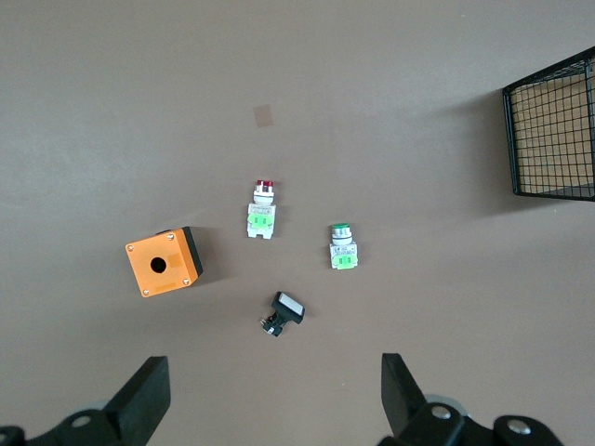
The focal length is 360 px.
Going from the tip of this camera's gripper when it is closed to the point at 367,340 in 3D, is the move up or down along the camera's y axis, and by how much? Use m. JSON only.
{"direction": "down", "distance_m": 0.117}

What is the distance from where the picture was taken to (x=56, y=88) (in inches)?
20.14

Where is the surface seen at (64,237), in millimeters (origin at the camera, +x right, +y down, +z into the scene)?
(-358, 16, 543)

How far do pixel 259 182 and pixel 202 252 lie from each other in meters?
0.141

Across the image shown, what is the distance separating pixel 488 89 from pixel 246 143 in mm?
355

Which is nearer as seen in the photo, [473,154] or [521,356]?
[473,154]

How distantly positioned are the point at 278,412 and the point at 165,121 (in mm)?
487

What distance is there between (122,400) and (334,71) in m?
0.492

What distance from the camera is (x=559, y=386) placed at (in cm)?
57.6

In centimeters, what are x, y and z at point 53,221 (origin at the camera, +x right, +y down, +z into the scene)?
(-37.3, -0.8, 53.9)

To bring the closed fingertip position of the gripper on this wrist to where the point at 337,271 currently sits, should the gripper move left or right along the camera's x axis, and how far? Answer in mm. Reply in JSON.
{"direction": "right", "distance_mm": 66}

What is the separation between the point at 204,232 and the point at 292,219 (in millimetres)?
134

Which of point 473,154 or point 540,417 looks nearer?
point 473,154

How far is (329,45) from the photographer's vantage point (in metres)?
0.502

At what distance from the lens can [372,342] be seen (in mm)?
567

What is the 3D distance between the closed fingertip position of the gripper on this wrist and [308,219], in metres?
0.382

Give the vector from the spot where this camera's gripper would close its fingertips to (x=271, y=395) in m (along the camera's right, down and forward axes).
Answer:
(-0.036, 0.211, 0.417)

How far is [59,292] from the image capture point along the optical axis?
55.6cm

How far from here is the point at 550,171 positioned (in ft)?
1.671

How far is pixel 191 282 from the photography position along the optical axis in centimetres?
49.2

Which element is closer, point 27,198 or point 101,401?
point 27,198

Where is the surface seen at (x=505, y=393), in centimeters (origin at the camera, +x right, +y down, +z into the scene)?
(33.2, 27.0, 57.9)

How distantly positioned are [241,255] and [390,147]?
27.3 centimetres

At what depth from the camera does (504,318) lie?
1.838 ft

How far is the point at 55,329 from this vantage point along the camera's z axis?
1.852 ft
